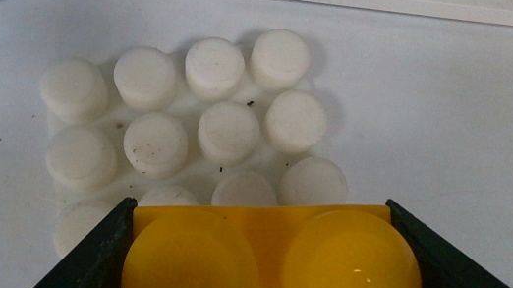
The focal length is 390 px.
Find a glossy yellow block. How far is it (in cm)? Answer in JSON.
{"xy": [191, 279], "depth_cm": 6.9}
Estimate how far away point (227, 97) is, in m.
0.18
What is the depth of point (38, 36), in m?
0.20
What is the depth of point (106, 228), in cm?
8.5
